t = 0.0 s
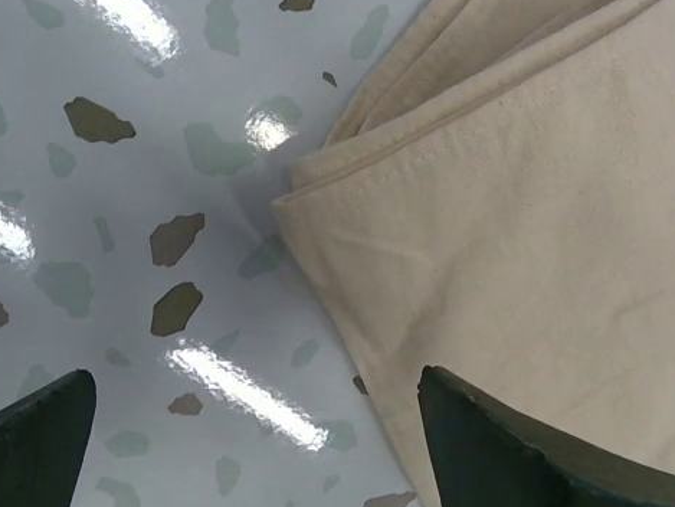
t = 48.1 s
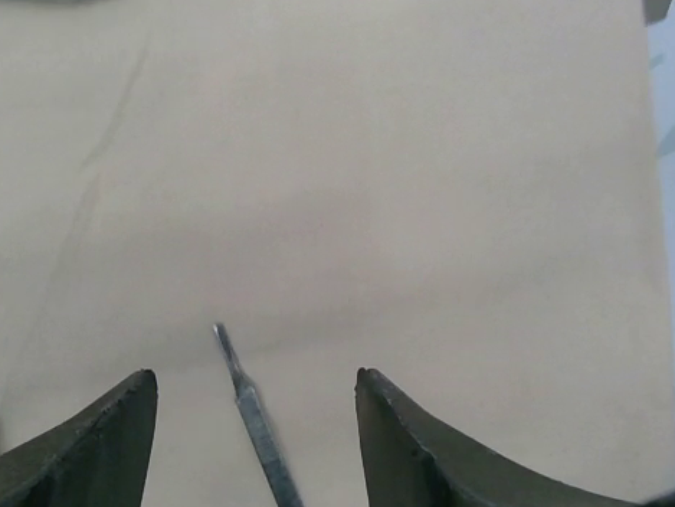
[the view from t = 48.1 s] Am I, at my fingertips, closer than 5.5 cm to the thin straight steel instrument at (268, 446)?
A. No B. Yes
A
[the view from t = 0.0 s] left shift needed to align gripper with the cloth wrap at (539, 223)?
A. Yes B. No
B
